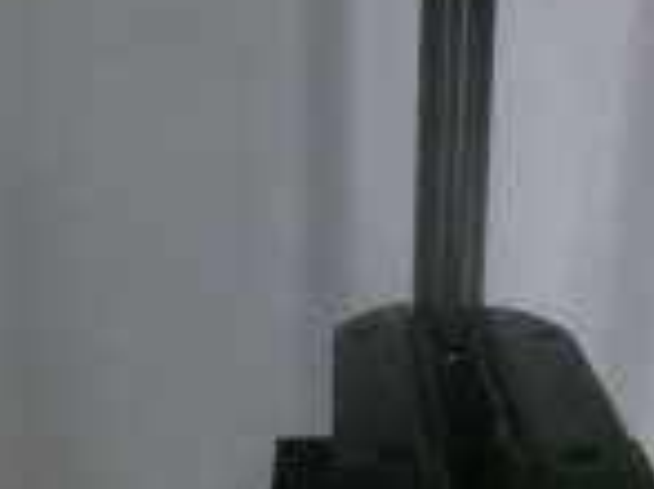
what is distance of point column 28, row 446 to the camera about 6.2 inches
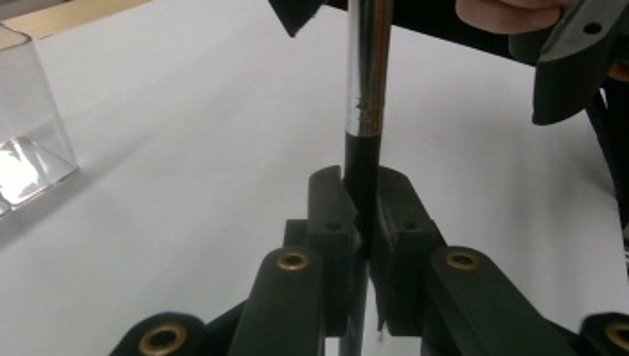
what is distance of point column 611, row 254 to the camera about 9.8 inches
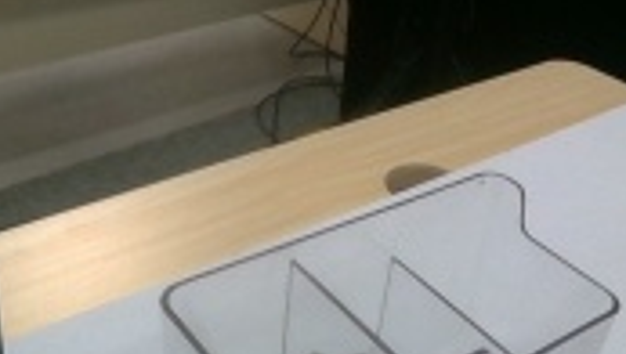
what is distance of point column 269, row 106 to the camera about 79.4 inches
